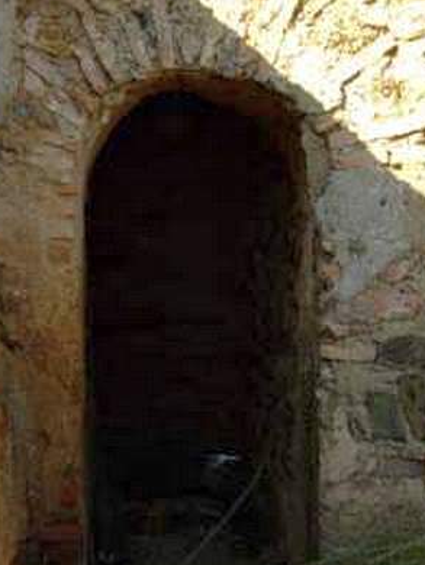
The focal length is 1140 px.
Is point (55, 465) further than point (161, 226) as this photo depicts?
No

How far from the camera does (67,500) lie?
3.25 m

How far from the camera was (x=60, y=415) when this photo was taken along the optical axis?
127 inches

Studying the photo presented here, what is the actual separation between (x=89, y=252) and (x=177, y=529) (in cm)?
132

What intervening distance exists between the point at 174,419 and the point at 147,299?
575 mm

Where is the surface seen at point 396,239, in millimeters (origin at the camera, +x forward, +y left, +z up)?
(3208, -516, 119)

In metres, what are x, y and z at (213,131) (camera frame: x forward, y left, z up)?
(4.99, -0.01, 0.66)

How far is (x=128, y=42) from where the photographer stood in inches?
123

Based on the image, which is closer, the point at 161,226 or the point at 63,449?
the point at 63,449

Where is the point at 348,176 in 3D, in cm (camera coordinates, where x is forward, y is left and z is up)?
(319, -38, 30)

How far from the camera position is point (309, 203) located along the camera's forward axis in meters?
3.25

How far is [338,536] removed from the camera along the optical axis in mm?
3249

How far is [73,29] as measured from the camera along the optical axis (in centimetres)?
312

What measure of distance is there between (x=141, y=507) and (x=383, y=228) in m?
2.20

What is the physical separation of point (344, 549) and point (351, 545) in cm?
2

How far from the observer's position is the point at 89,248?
203 inches

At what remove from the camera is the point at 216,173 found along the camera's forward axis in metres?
5.07

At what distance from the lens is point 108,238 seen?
203 inches

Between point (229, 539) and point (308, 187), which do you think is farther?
point (229, 539)

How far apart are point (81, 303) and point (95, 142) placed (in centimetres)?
46

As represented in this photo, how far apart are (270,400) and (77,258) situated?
1353 millimetres
